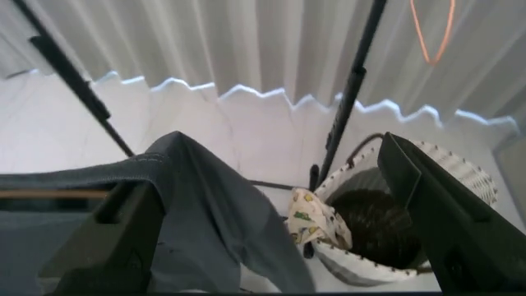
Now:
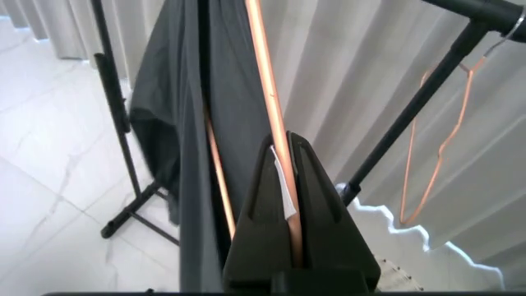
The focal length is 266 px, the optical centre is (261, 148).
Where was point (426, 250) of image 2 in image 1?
[440, 125]
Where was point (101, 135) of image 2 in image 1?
[87, 136]
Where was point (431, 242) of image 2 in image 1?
[441, 117]
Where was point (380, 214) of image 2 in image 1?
[385, 108]
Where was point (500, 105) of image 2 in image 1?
out of view
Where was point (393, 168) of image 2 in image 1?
[385, 55]
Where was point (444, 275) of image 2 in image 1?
[461, 141]
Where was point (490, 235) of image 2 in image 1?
[497, 87]
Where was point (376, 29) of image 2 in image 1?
out of view
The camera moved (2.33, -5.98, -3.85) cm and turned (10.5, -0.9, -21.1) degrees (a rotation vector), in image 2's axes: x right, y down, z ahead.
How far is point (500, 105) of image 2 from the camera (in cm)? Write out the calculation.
Same point in image 1: out of view, so can't triangulate
Depth by eye ≈ 85.0 cm
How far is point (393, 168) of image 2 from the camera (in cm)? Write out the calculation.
Same point in image 1: (385, 55)
Lens distortion: small
Corrected for the turn = (385, 55) rotated by (-10.5, 0.9, 21.1) degrees = (402, 155)
Disparity in y = 155 − 168 = -13 px
Pixels from centre = 155 − 148 = 7 px
Depth = (focal length × move down − pixels from centre × move ahead) / disparity = (266 × (-5.98) − 7 × (-3.85)) / (-13) = (-1590.68 − (-26.95)) / (-13) = -1563.73 / (-13) = 120.3 cm
